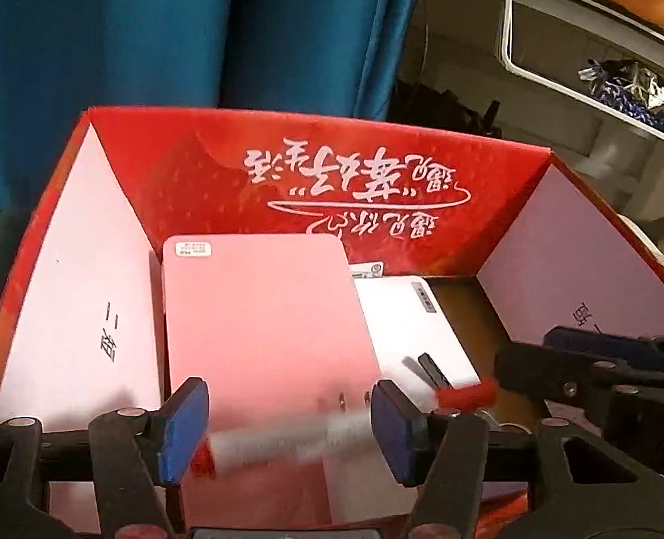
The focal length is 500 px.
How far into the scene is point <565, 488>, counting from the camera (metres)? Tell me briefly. The camera sees point <565, 488> at a depth of 0.069 metres.
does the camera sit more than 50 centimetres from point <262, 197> No
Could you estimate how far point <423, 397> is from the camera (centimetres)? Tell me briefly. Point <423, 397> lies at roughly 27.5 centimetres from the camera.
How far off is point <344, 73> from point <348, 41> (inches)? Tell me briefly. Point <348, 41> and point <344, 73> sit about 1.2 inches from each other.
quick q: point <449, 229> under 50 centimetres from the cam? Yes
